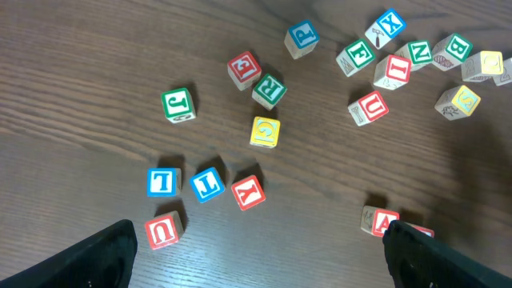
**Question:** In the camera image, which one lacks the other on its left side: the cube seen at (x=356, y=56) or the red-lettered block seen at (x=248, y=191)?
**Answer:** The red-lettered block

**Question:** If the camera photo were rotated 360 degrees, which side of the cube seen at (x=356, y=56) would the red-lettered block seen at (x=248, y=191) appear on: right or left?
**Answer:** Left

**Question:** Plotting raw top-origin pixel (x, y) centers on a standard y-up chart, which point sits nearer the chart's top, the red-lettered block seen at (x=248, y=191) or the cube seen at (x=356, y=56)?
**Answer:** The red-lettered block

